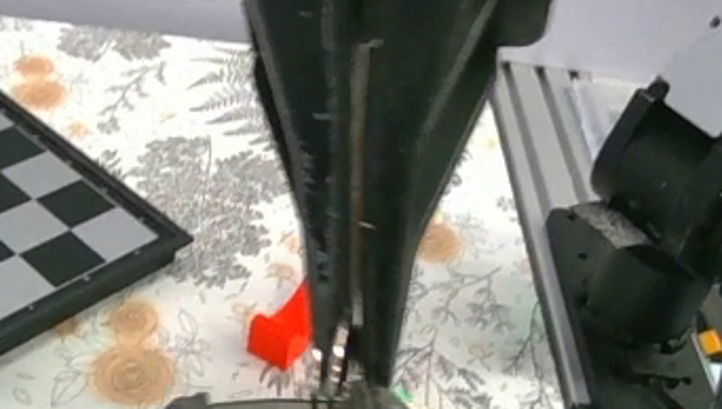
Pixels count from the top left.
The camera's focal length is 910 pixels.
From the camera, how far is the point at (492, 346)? 0.529 metres
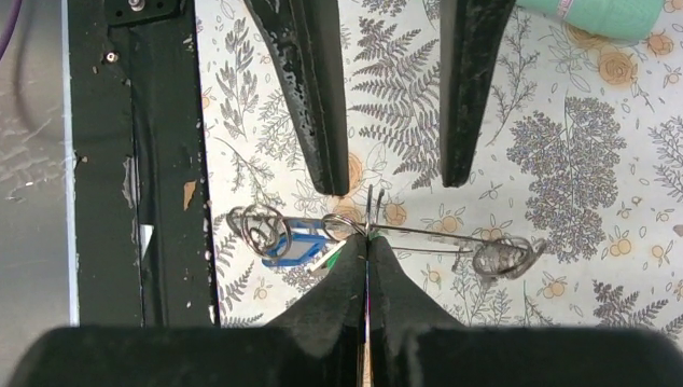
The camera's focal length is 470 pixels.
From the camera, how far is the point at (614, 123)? 0.353 metres
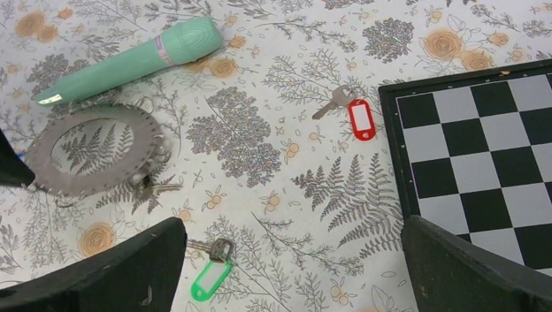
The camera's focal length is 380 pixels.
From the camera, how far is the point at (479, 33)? 0.414 metres
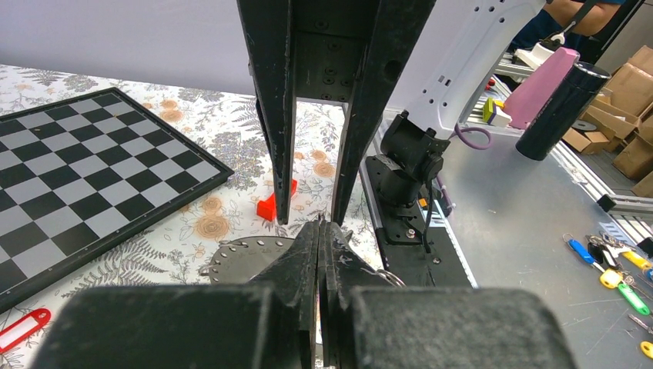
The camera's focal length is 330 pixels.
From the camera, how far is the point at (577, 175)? 0.751 metres
